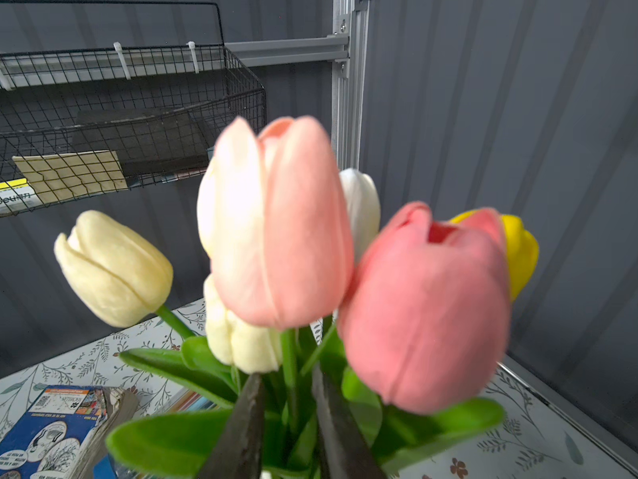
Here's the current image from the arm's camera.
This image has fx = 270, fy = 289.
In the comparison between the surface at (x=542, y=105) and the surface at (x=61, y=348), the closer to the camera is the surface at (x=542, y=105).
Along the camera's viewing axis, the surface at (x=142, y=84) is 13.5 inches out.
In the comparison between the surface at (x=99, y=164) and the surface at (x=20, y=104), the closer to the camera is the surface at (x=99, y=164).
